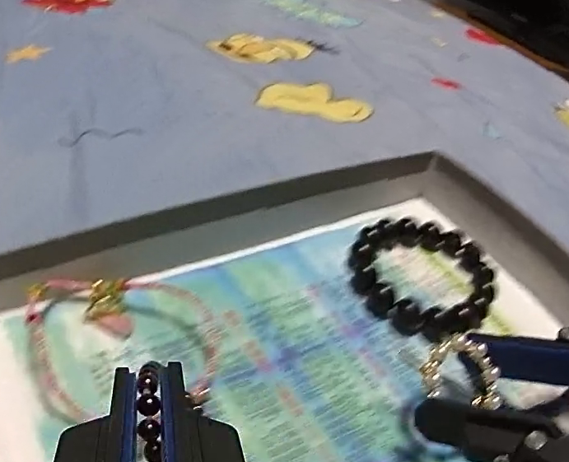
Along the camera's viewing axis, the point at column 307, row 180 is 26 centimeters out.
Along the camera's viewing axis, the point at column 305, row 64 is 51 centimeters out.
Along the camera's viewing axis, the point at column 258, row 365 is 20 centimeters out.
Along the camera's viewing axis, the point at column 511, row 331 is 25 centimeters out.
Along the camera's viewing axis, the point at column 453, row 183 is 31 centimeters out.
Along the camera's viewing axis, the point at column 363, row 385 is 21 centimeters out.
